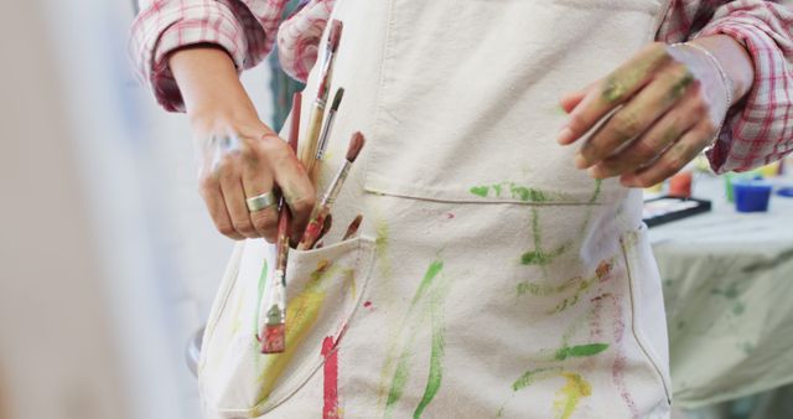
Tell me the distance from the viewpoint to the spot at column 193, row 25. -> Approx. 29.2 in
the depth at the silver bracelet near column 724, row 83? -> Approx. 27.5 in
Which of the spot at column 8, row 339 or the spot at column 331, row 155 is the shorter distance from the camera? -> The spot at column 8, row 339
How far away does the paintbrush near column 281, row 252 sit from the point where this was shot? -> Approx. 26.7 in
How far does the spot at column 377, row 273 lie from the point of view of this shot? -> Approx. 28.1 in
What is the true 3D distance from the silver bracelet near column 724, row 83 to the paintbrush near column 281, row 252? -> Approx. 14.1 in
